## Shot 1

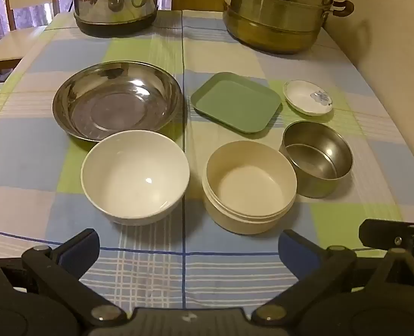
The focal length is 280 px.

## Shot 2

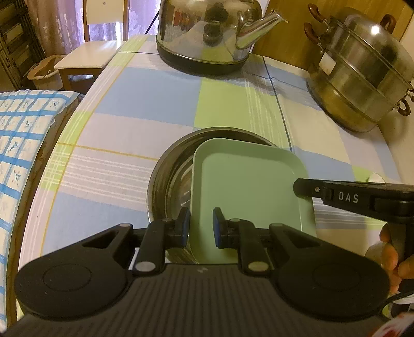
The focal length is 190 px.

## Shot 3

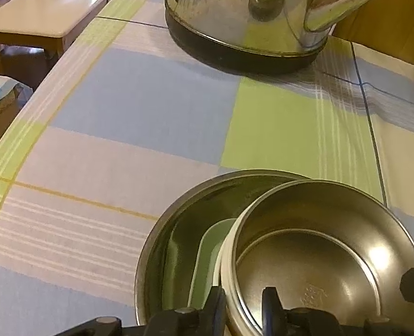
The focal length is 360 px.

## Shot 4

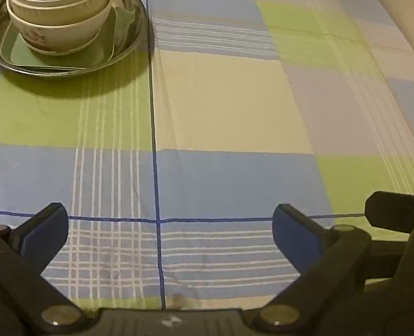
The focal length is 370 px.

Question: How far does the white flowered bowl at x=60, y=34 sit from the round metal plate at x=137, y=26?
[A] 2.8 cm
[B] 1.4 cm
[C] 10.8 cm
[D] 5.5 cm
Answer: C

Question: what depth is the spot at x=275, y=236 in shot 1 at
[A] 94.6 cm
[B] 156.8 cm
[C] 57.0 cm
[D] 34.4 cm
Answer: D

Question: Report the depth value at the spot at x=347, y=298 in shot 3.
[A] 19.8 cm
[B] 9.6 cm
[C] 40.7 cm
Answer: A

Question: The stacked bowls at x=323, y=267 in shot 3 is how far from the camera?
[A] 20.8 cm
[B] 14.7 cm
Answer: A

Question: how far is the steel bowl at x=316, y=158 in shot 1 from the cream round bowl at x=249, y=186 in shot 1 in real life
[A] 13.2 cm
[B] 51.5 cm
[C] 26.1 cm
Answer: A

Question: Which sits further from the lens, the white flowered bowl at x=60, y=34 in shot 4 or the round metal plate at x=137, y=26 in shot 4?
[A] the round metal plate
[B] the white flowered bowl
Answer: A

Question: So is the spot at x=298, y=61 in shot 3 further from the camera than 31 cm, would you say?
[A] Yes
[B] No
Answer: A

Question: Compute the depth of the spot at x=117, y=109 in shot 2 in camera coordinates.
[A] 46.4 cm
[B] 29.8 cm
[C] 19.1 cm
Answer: B

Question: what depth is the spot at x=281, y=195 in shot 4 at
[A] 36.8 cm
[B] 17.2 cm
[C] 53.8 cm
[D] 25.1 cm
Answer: A

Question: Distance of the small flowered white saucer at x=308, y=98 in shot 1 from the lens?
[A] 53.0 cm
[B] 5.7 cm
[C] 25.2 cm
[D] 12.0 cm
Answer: A

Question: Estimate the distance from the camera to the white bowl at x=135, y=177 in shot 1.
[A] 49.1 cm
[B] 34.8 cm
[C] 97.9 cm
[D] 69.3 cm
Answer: B

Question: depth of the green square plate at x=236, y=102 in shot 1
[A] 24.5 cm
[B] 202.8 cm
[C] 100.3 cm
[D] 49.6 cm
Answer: D

